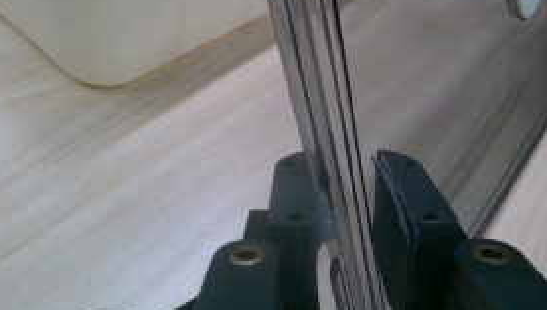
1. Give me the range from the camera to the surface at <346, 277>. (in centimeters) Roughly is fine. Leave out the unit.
9
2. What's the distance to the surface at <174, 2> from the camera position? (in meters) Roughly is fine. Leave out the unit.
0.22
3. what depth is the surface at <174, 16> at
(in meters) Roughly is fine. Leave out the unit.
0.23
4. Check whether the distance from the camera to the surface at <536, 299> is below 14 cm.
yep
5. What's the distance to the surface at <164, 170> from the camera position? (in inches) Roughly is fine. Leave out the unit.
9
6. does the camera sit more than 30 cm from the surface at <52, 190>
nope
